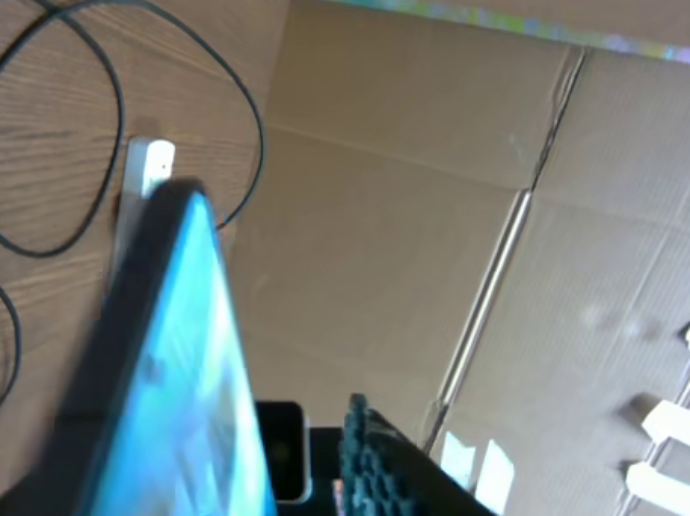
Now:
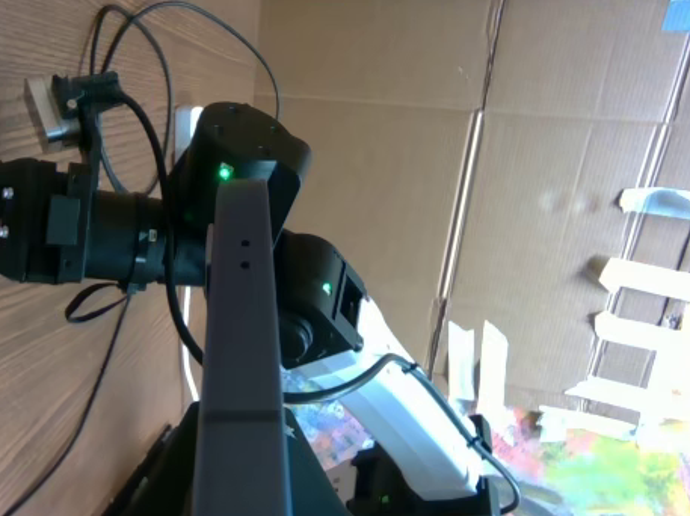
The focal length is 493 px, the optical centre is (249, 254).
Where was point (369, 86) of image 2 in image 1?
[398, 138]
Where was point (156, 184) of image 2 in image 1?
[81, 235]
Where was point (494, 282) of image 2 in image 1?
[509, 398]
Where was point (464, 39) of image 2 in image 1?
[523, 102]
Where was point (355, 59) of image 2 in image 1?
[387, 103]
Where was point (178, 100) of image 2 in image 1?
[136, 128]
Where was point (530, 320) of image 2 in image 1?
[546, 452]
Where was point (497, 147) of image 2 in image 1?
[542, 238]
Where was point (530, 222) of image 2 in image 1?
[567, 336]
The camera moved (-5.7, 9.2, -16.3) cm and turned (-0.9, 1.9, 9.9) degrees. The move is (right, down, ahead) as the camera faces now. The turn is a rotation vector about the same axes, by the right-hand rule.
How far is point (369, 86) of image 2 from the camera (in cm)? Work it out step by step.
In image 1: (398, 138)
Lens distortion: small
With the camera's turn undone = (398, 138) rotated by (0.9, -1.9, -9.9) degrees = (358, 108)
Disparity in y = 108 − 86 = 22 px
Pixels from centre = 108 − 254 = -146 px
Depth = (focal length × move down − pixels from centre × move ahead) ÷ disparity = (493 × 9.2 − (-146) × (-16.3)) ÷ 22 = (4535.6 − 2379.8) ÷ 22 = 2155.8 ÷ 22 = 98.0 cm
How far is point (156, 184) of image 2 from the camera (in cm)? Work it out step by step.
In image 1: (81, 235)
Lens distortion: small
With the camera's turn undone = (81, 235) rotated by (0.9, -1.9, -9.9) degrees = (61, 258)
Disparity in x = 61 − 156 = -95 px
Pixels from centre = 61 − 249 = -188 px
Depth = (focal length × move right − pixels from centre × move ahead) ÷ disparity = (493 × (-5.7) − (-188) × (-16.3)) ÷ (-95) = (-2810.1 − 3064.4) ÷ (-95) = -5874.5 ÷ (-95) = 61.8 cm
